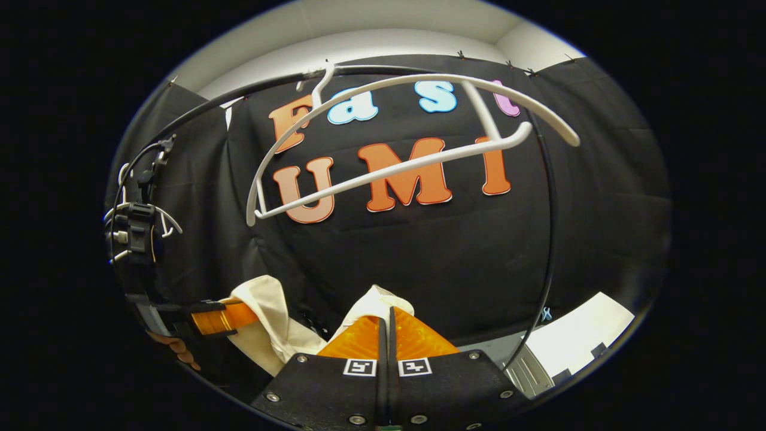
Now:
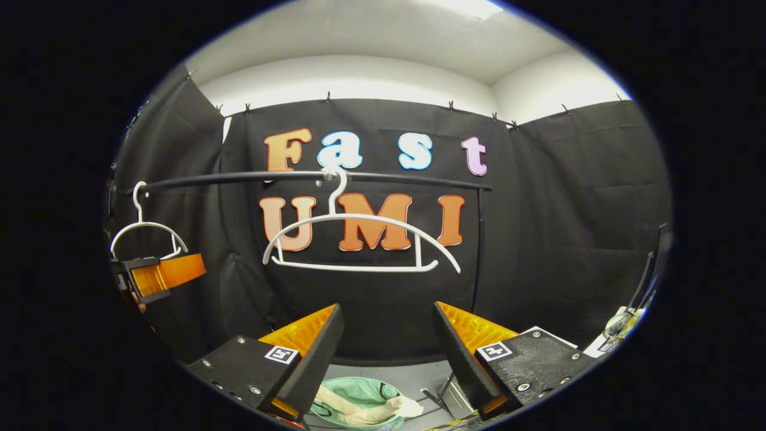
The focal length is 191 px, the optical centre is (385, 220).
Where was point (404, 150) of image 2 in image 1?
[424, 94]
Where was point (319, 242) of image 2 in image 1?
[344, 208]
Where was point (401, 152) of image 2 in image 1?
[420, 96]
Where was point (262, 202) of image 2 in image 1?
[276, 175]
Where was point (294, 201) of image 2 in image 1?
[309, 165]
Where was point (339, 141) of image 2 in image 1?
[348, 98]
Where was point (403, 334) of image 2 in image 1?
[454, 309]
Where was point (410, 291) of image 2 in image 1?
[457, 255]
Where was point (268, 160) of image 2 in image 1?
[275, 132]
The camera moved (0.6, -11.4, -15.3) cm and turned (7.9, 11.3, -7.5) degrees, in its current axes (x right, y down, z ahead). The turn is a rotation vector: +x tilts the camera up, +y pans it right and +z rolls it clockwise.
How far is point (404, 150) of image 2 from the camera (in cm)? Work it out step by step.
Match in image 1: (424, 94)
Lens distortion: too large to triangulate
Depth ≈ 98.5 cm
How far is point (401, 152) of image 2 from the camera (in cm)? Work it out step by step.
Match in image 1: (420, 96)
Lens distortion: too large to triangulate
Depth ≈ 98.6 cm
